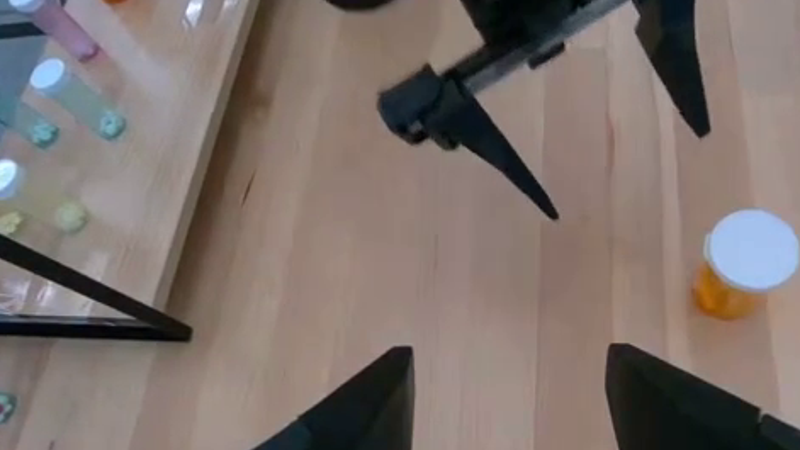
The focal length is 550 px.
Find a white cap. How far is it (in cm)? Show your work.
Pixel: (753, 247)
Edge pixels: (723, 219), (784, 280)
Size in pixels = √((784 - 723)² + (280 - 219)²) = 86 px
Physical size ≈ 4.4 cm
Distance = focal length · physical size / size in pixels = 550 · 4.4 / 86 = 28.1 cm
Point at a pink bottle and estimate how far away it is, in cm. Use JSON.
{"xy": [78, 45], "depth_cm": 46.8}
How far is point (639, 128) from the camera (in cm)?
40.5
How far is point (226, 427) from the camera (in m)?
0.377
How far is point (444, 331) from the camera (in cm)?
37.4
